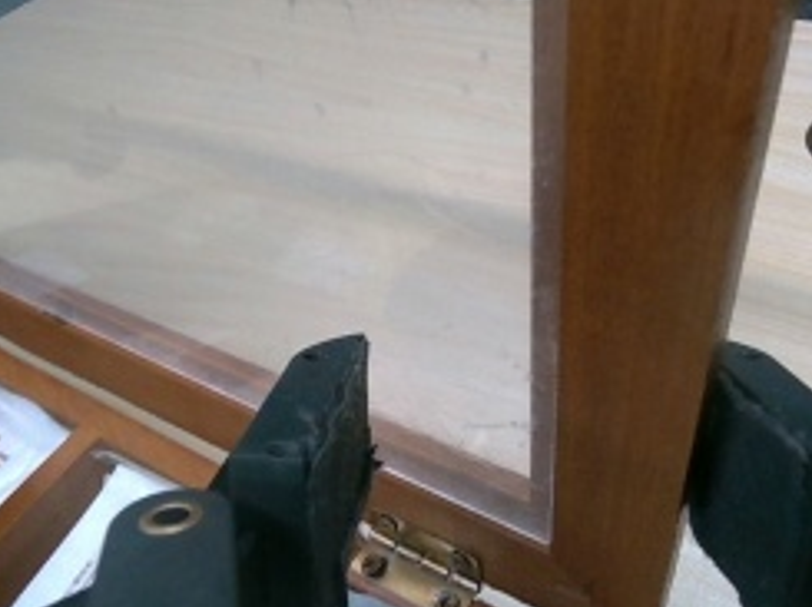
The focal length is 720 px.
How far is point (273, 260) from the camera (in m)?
0.100
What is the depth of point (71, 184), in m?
0.130
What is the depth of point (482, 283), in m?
0.081
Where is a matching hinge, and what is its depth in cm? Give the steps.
Location: (409, 565)
Opposite edges: (398, 601), (430, 535)
Apparent size = √((430 - 398)² + (601 - 535)²) = 73 px
True size ≈ 1.3 cm
Distance from the camera = focal length × true size / apparent size = 720 × 1.3 / 73 = 12.8 cm
